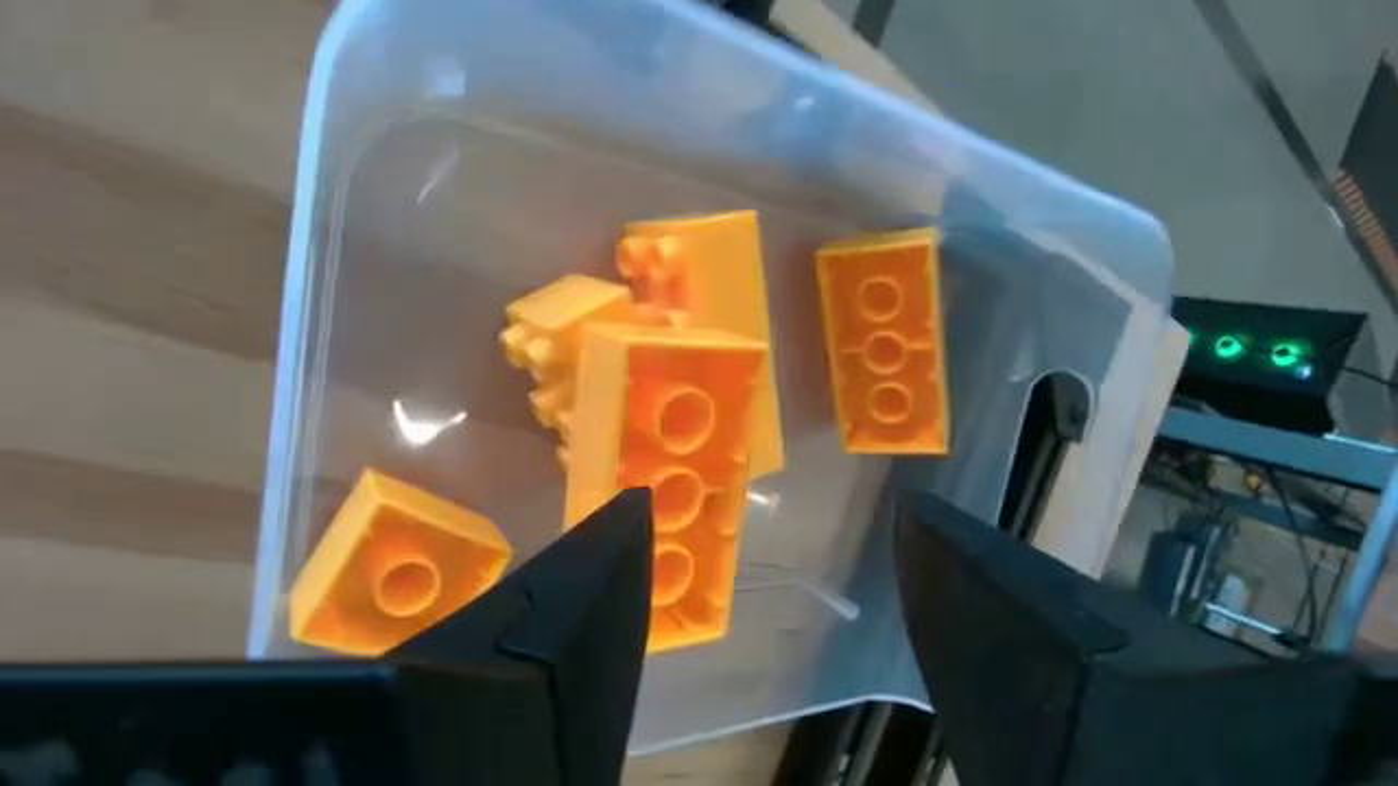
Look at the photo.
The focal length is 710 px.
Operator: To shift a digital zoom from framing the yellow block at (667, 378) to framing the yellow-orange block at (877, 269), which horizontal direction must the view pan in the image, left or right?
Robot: right
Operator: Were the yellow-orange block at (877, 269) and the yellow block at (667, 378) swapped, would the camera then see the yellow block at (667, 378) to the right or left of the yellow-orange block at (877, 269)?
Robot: right
